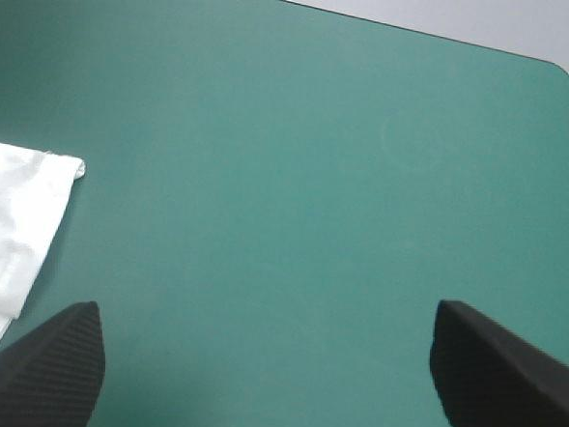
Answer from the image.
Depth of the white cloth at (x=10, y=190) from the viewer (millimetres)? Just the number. 322
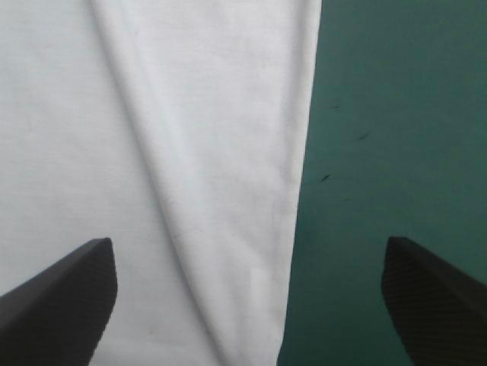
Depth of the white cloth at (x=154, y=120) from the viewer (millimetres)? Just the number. 217
